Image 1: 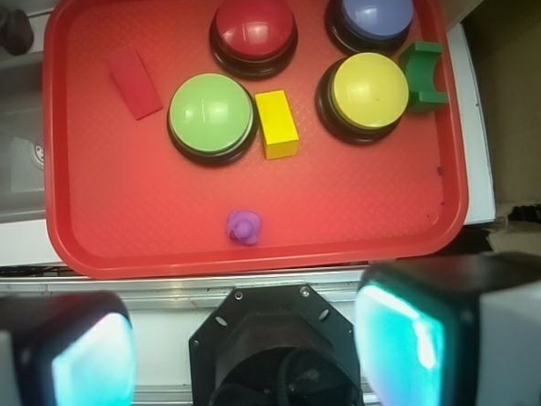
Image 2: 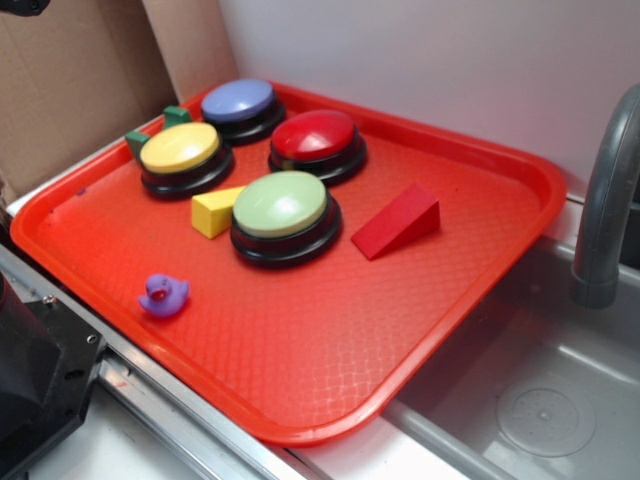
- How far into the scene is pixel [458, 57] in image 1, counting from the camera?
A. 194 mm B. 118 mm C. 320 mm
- C. 320 mm
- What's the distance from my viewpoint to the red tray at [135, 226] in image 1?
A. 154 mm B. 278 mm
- B. 278 mm
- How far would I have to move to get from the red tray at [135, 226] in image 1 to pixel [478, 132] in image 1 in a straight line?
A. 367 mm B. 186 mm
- A. 367 mm
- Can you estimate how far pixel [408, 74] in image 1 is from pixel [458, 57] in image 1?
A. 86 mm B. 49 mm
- A. 86 mm
